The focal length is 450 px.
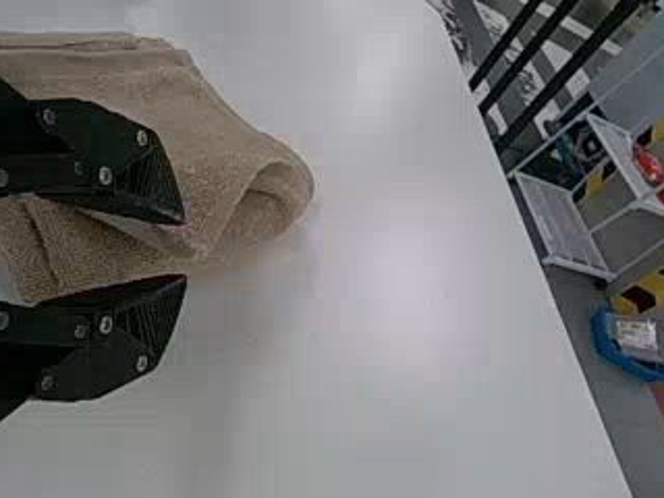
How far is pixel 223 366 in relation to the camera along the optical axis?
0.255m

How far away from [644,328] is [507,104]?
167.4 cm

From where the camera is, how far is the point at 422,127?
20.49 inches

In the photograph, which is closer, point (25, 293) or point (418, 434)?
point (25, 293)

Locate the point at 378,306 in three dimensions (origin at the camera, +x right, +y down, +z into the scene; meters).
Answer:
(0.034, 0.042, 0.332)

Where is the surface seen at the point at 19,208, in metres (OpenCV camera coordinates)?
(-0.163, -0.021, 0.235)

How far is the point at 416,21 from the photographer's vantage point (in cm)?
72.1

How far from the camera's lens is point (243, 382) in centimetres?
25.5

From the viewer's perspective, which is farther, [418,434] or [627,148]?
[627,148]

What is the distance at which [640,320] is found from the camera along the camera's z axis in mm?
1801

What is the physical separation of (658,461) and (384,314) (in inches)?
72.14

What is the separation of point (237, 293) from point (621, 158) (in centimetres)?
196.9

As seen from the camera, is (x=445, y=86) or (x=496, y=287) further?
(x=445, y=86)

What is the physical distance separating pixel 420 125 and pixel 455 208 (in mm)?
125

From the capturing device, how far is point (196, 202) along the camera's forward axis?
0.262 m

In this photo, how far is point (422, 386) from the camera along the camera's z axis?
30.6 centimetres

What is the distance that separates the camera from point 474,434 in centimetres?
30.1

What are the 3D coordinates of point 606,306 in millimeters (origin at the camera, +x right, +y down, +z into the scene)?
(1256, 261, 2029)

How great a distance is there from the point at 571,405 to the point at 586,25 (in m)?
6.410

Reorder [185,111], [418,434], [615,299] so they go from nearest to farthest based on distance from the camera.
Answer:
[418,434], [185,111], [615,299]

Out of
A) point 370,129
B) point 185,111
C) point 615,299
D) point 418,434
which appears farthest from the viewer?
point 615,299

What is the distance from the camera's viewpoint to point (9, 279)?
0.233 metres

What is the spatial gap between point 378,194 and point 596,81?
2.556m
